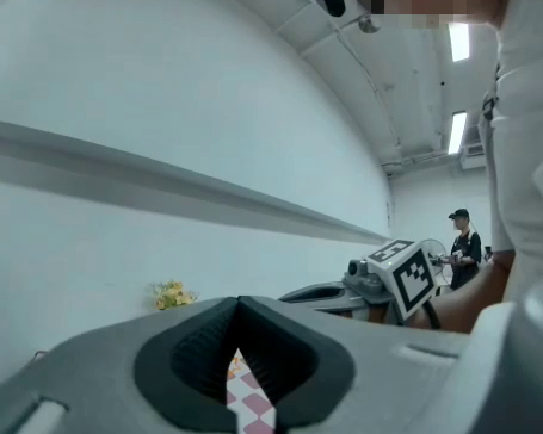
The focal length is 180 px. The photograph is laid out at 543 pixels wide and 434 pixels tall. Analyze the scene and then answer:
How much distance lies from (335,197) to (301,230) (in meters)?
0.43

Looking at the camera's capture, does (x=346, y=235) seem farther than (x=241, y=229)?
Yes

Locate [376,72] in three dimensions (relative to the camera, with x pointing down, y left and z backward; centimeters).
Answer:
(-177.3, -138.6, -177.7)

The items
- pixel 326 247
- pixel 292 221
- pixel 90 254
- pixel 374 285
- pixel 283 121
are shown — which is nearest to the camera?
pixel 374 285

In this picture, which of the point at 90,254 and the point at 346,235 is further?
the point at 346,235

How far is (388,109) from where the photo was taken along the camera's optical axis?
7.797 feet

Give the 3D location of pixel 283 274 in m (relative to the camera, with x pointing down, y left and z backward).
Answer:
(0.372, -0.082, -1.140)

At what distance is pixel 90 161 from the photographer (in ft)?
1.41

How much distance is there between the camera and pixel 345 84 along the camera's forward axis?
72.63 inches

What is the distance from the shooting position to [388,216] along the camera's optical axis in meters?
3.66

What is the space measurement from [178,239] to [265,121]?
75.9 centimetres

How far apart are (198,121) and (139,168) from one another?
11.83 inches

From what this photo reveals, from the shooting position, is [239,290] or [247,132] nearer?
[247,132]

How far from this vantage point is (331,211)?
1.38 metres

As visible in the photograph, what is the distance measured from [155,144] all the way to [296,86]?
4.172 ft

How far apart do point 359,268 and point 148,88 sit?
79.5 cm

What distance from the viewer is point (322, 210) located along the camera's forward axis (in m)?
1.27

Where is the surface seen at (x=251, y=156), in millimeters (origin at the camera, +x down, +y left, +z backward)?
(-281, 90, -808)

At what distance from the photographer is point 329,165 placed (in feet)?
4.83

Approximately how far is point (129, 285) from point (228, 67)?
1.12m

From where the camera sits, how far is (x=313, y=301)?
20.2 centimetres

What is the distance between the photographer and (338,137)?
1761 mm

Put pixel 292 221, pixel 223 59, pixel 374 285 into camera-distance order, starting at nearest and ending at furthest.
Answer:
pixel 374 285, pixel 223 59, pixel 292 221
